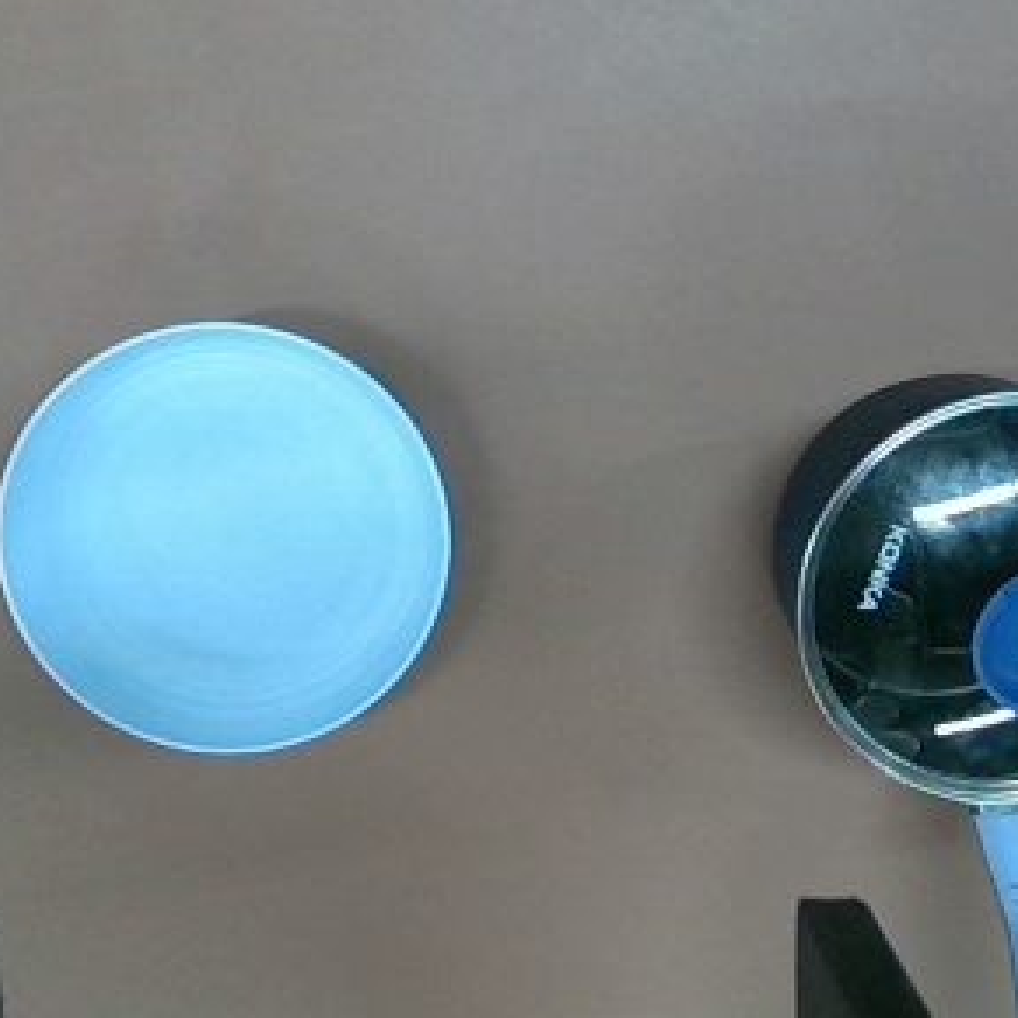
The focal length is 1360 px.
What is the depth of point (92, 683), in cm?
60.7
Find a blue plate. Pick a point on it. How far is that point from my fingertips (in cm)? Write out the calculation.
Where the fingertips would meet: at (398, 928), depth ~ 16.4 cm
Blue plate: at (218, 502), depth ~ 61.3 cm
Forward = object depth - fingertip depth = 61.3 - 16.4 = 44.9 cm
Right of the fingertips ~ -11.1 cm
Down from the fingertips ~ -3.0 cm
Distance = sqrt(forward**2 + right**2 + down**2) = sqrt(44.9**2 + (-11.1)**2 + (-3.0)**2) = 46.3 cm
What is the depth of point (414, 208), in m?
0.590
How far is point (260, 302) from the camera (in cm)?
60.0
